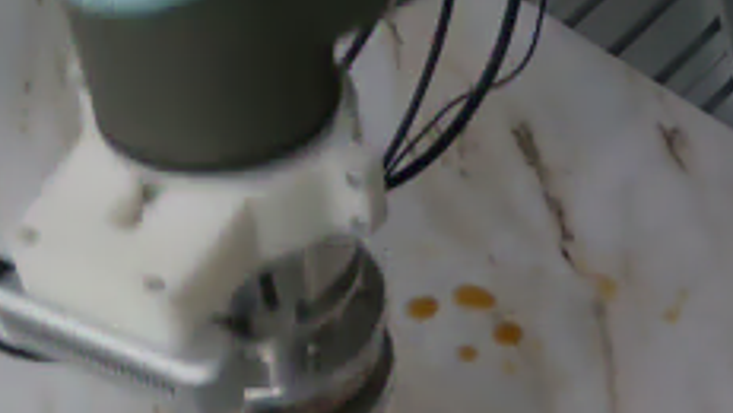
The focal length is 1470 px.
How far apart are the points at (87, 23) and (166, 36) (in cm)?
2.5
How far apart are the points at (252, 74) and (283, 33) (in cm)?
1.5
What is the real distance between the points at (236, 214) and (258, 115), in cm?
3.6
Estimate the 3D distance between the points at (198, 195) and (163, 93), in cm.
3.8
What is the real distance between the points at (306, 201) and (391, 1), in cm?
6.8
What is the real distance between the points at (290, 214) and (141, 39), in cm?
7.7
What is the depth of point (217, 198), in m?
0.45
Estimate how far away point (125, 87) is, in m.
0.42
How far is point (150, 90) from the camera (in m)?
0.42
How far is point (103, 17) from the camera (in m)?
0.41
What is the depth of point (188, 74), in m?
0.41
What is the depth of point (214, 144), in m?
0.43
